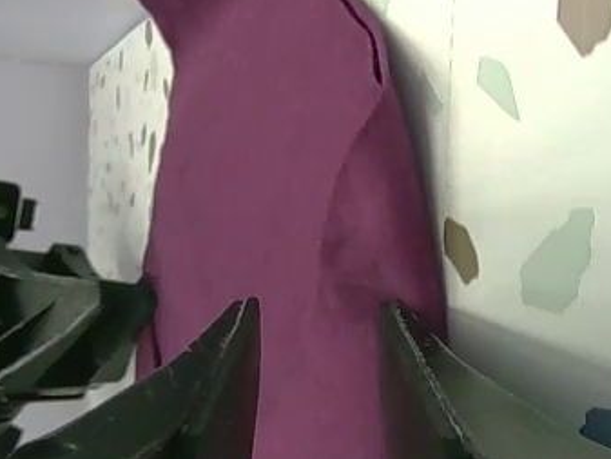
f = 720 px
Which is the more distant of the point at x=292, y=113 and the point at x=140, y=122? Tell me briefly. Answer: Probably the point at x=140, y=122.
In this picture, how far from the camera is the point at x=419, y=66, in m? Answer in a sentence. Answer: I'd say 0.147m.
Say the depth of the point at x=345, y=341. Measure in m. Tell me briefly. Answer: Close to 0.171m.
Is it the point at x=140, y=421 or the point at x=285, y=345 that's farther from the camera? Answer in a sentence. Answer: The point at x=285, y=345 is farther.
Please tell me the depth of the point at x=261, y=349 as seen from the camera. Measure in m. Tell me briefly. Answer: Roughly 0.113m.
